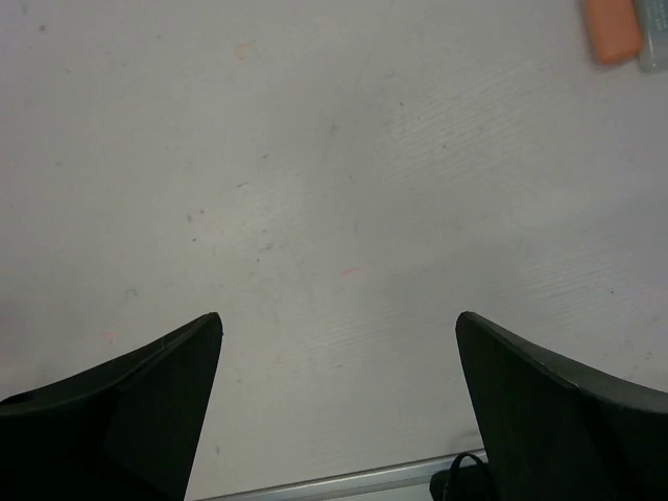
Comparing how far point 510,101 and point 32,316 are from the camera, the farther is point 32,316.
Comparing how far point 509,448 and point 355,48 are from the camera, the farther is point 355,48.
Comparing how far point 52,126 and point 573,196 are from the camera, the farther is point 52,126.
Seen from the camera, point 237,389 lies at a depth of 0.39 m.
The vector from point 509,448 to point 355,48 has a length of 0.29 m.
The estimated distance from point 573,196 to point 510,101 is 0.08 m.
